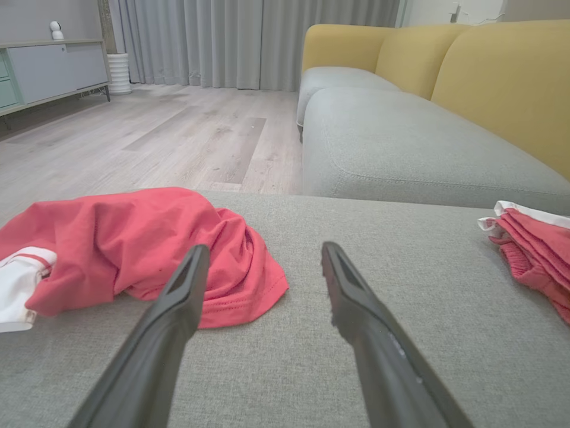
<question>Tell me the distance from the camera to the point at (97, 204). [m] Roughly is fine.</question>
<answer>0.20</answer>
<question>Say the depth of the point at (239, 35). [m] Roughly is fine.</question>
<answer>3.29</answer>
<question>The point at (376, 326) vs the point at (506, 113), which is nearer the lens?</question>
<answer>point at (376, 326)</answer>
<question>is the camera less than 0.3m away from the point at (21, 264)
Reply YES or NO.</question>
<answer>YES</answer>
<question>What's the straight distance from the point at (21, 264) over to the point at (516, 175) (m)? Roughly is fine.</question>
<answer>0.82</answer>
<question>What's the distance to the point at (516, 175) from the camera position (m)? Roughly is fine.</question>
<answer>0.64</answer>
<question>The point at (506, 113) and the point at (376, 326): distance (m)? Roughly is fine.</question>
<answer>1.17</answer>
